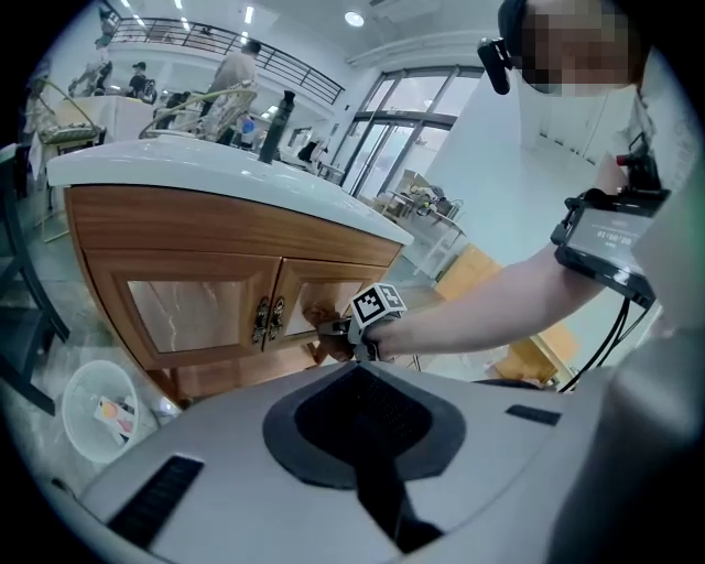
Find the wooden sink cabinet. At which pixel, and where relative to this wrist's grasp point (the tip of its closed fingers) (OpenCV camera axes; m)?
(209, 291), offset (-0.222, -0.036, 0.092)

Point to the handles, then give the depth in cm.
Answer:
[275, 317], 31.7 cm

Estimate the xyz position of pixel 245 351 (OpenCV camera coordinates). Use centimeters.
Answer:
(-25.6, 16.9, 33.2)

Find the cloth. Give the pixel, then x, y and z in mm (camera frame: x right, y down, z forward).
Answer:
(335,346), at (-44, 153, 364)

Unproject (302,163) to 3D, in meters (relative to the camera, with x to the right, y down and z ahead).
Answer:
(-1.432, -3.190, 3.932)

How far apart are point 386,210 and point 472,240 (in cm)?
130.8

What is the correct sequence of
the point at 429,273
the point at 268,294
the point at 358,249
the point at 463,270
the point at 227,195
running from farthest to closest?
the point at 429,273 > the point at 463,270 > the point at 358,249 > the point at 268,294 > the point at 227,195

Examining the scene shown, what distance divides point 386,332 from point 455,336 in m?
0.12

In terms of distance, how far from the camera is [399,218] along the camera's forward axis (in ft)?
8.18

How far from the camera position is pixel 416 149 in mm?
2790

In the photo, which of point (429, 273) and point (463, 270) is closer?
point (463, 270)

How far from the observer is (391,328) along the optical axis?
0.940ft

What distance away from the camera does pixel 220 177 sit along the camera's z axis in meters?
0.13

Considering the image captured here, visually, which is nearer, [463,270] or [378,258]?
[378,258]

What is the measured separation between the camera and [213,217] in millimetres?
147

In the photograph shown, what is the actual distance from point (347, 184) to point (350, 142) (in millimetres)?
1355

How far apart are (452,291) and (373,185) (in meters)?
2.86

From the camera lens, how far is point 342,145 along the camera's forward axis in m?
4.14

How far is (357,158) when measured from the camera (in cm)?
381.9

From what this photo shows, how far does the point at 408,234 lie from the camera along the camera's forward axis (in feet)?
1.32
